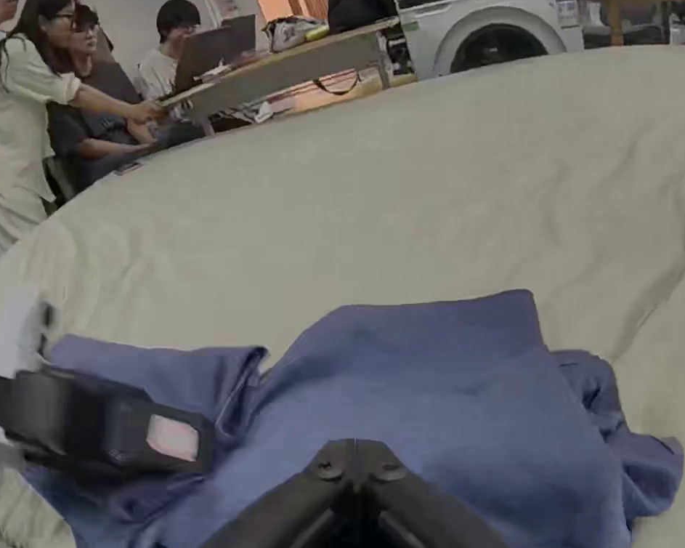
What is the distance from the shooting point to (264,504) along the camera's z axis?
0.077 m

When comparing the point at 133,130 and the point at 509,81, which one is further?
the point at 133,130

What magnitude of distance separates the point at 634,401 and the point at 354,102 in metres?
0.945

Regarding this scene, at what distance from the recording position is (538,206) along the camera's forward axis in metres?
0.324

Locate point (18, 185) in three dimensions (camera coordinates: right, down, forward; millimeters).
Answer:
(-1082, -285, 1083)

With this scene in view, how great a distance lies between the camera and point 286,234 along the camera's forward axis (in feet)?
1.404

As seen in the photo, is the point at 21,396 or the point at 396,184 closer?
the point at 21,396

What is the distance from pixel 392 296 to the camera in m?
0.292

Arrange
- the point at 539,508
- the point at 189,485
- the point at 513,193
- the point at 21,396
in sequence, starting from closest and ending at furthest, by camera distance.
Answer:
the point at 539,508 → the point at 21,396 → the point at 189,485 → the point at 513,193

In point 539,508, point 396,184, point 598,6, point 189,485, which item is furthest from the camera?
point 598,6

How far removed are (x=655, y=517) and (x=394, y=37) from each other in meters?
1.411

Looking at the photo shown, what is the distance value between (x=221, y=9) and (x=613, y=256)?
664.9cm

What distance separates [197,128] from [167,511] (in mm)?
1699

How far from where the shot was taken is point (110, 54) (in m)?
1.525

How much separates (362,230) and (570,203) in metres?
0.189

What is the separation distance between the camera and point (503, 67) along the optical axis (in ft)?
2.897

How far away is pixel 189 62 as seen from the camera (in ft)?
3.991

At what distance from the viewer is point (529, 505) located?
120 mm

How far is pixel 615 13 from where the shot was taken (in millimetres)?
958

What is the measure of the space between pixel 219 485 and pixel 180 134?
1.738 m

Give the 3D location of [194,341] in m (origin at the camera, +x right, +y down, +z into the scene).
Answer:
(-0.122, 0.055, 0.323)

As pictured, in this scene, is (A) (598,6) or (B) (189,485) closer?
(B) (189,485)

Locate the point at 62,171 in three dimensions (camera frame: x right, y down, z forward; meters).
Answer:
(-1.126, -0.400, 1.380)
